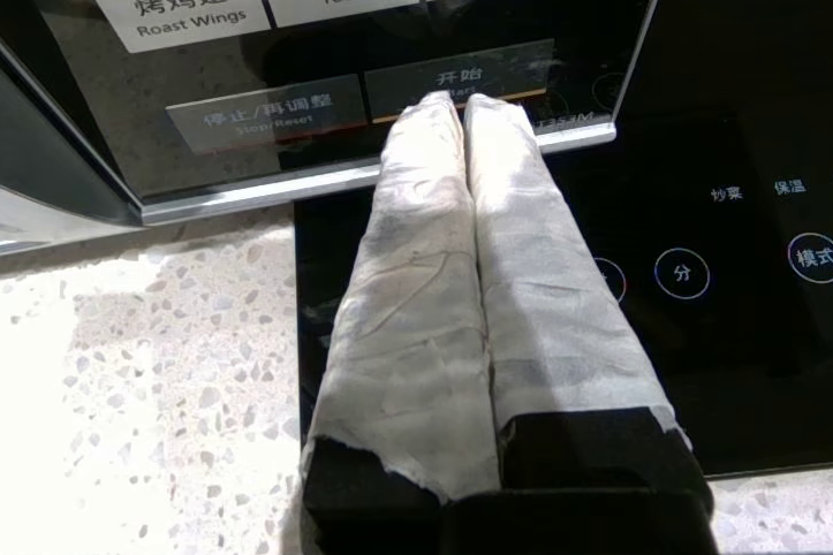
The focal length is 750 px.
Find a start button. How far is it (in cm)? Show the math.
Pixel: (459, 78)
Edge pixels: (368, 96), (552, 65)
Size in the image = sqrt((552 - 368)^2 + (96 - 65)^2) = 187 px
Real size ≈ 3.4 cm
Depth = focal length * real size / size in the image = 750 * 3.4 / 187 = 13.6 cm
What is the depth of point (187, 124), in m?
0.135
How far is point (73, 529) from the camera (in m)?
0.166
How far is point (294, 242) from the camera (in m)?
0.194
